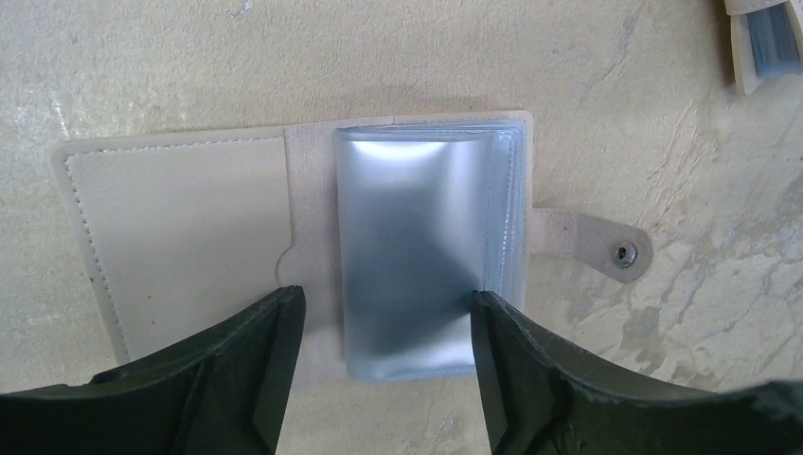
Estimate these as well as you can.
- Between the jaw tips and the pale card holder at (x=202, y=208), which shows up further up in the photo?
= the pale card holder at (x=202, y=208)
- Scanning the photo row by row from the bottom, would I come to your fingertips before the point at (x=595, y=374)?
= no
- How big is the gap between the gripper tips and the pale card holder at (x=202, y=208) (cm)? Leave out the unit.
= 7.2
